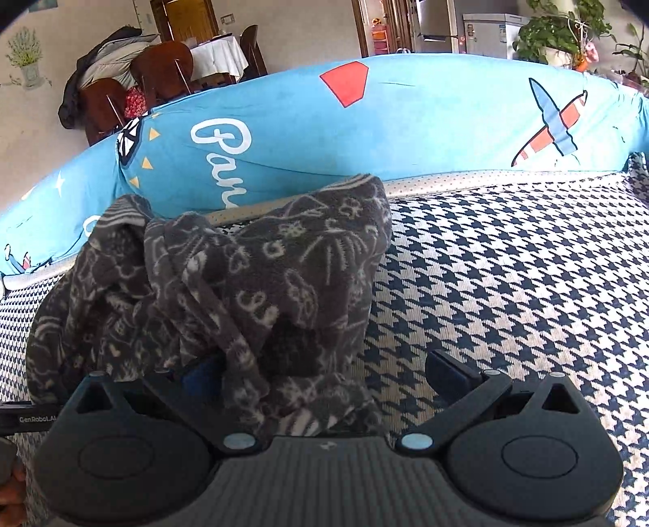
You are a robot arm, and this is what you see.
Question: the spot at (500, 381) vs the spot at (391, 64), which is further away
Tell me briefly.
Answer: My answer is the spot at (391, 64).

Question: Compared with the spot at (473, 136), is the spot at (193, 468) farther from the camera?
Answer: No.

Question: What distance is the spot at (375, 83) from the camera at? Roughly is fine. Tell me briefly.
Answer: It's about 31 cm away.

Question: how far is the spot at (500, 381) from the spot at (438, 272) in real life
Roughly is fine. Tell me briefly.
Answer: Around 19 cm.

